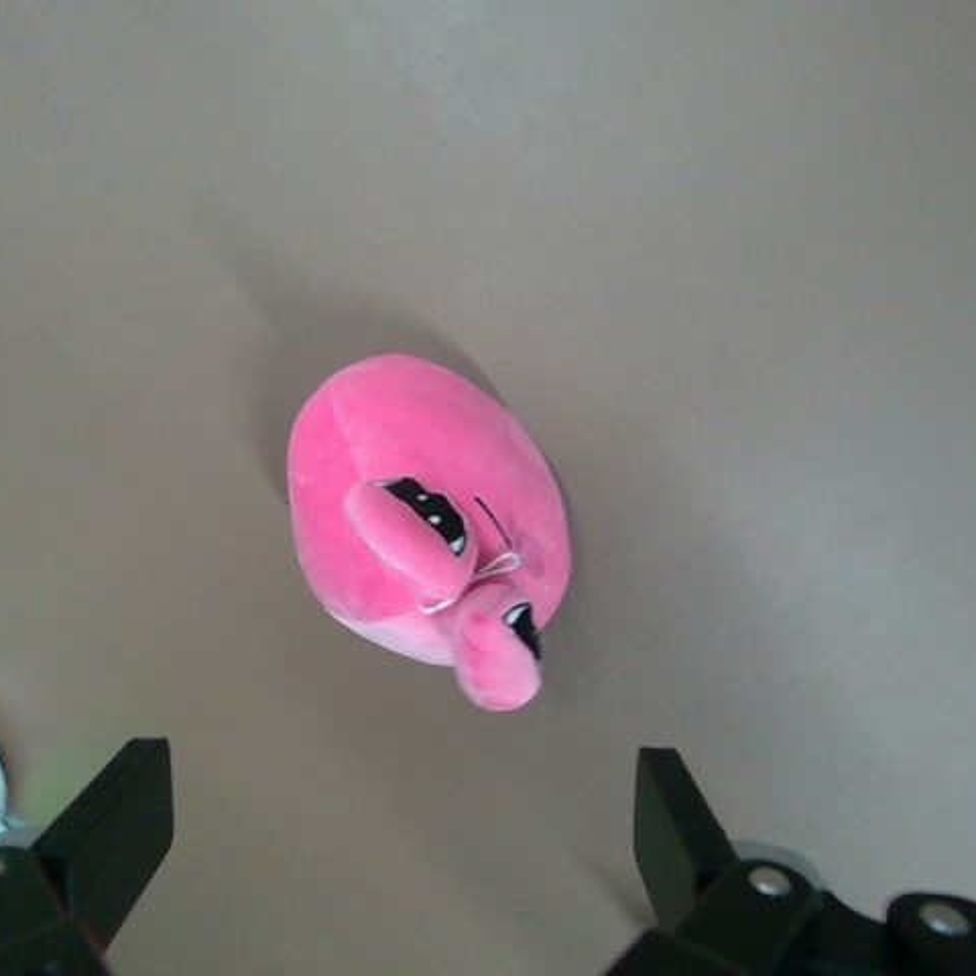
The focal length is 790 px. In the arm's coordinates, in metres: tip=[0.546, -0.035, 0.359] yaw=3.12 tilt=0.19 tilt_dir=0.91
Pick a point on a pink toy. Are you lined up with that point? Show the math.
Pink toy: at (428, 513)
Spot straight below the gripper: (475, 546)
Offset right in the image ≈ -0.019 m
Offset up in the image ≈ 0.015 m
Image right, in the arm's axes = (cos(yaw), sin(yaw)) = (cos(3.12), sin(3.12)) = (-1.000, 0.022)
Image up, in the arm's axes = (-sin(yaw), cos(yaw)) = (-0.022, -1.000)
Move = offset right × image right + offset up × image up = -0.019 × (-1.000, 0.022) + 0.015 × (-0.022, -1.000) = (0.019, -0.015) m
Target = tip + move = (0.546, -0.035) + (0.019, -0.015) = (0.565, -0.050) m
Distance to move = √(0.019² + (-0.015)²) = 0.024 m
Lined up (within 0.02 m)? 0.024 ≥ 0.02, so no
